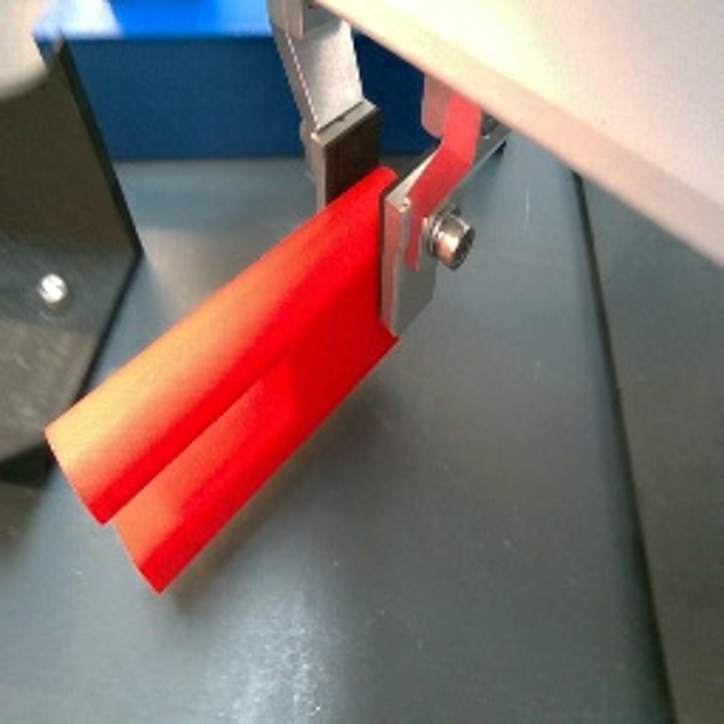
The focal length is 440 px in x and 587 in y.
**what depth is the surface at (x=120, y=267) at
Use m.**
0.192m

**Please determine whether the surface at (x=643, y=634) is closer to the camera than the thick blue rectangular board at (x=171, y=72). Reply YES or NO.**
YES

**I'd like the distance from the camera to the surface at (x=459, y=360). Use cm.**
18.4cm

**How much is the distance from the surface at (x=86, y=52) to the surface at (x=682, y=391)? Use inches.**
10.4in

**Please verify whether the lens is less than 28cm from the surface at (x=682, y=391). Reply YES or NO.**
YES

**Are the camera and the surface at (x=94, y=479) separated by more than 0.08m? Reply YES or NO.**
YES

